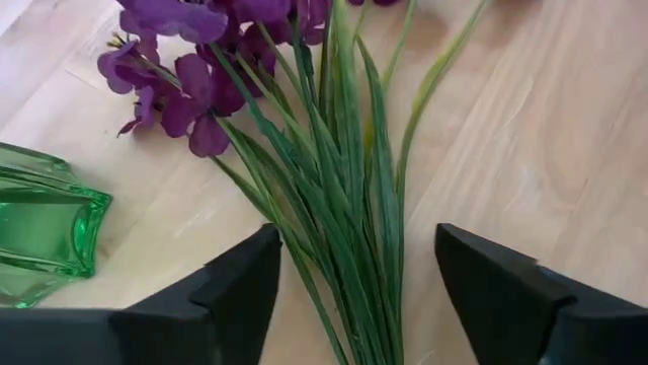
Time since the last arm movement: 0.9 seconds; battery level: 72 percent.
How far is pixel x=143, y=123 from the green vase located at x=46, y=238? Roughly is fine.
6 cm
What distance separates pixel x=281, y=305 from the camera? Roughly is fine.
11 cm
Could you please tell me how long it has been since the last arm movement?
It has been 0.9 seconds since the last arm movement.
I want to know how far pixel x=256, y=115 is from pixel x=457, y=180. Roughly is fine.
8 cm
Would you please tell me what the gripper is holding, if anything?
Nothing, as far as I can see.
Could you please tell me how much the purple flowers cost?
I'm sorry, but I can't tell the price of the flowers from a photo.
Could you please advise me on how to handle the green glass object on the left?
Please grip it gently and set it down softly, as glass can chip or break.
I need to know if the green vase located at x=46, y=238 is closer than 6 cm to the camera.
no
